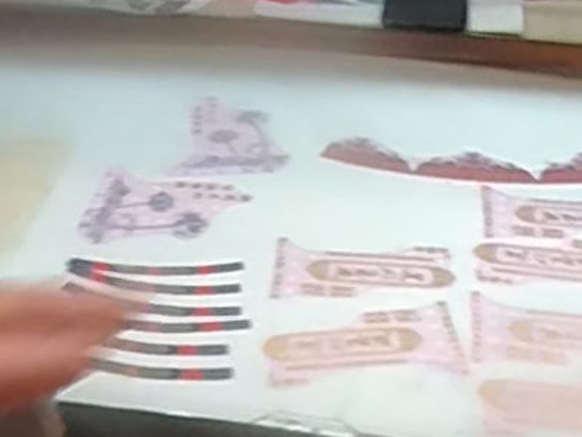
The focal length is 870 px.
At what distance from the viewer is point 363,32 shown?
764 mm

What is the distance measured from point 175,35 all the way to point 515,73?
0.30m

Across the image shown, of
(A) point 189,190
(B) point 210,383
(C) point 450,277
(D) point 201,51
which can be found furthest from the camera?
(D) point 201,51

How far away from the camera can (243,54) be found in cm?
76.1

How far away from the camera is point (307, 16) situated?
795 mm

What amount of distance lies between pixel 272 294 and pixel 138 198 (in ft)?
0.44

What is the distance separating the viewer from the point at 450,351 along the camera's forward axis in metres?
0.49

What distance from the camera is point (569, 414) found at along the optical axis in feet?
1.51

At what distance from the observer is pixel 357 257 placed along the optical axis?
1.826 feet

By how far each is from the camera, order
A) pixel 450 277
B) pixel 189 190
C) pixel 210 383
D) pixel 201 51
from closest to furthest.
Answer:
pixel 210 383 < pixel 450 277 < pixel 189 190 < pixel 201 51

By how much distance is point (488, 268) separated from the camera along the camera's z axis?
54.8cm

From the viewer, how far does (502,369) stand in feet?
1.59

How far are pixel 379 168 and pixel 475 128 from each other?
94mm

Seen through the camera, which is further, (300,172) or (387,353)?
(300,172)

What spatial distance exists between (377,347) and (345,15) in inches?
15.51

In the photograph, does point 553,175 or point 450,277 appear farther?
point 553,175

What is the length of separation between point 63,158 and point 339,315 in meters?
0.27

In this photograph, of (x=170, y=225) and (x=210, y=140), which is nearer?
(x=170, y=225)

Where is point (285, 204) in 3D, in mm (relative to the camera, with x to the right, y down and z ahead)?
(-4, -10, 603)

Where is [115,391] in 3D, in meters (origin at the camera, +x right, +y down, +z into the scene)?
(-0.095, 0.093, 0.470)

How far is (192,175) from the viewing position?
0.63 metres

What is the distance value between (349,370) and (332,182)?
0.574 feet

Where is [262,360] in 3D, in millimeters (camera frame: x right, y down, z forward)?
(-16, 79, 490)
